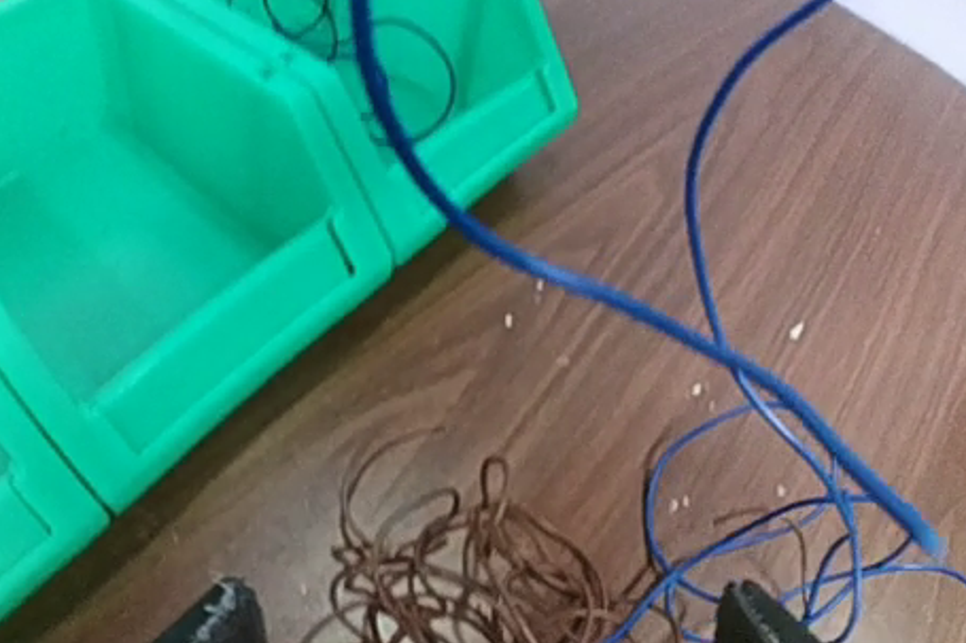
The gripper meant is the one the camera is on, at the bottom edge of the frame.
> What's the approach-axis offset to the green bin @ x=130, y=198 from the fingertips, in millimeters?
190 mm.
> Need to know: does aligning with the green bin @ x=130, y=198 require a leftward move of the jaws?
Yes.
